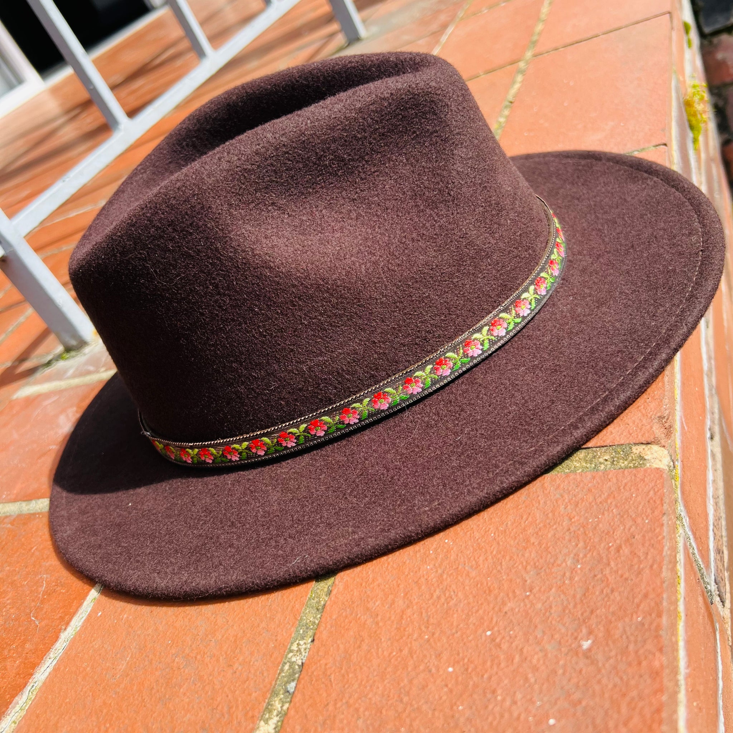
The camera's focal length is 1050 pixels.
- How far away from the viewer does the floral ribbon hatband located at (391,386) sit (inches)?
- 19.1 inches
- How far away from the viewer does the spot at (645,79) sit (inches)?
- 28.4 inches
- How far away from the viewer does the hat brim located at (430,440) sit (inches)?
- 18.6 inches
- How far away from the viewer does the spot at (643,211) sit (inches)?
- 21.5 inches
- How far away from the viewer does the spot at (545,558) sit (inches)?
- 16.6 inches
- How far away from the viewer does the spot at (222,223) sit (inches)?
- 18.4 inches
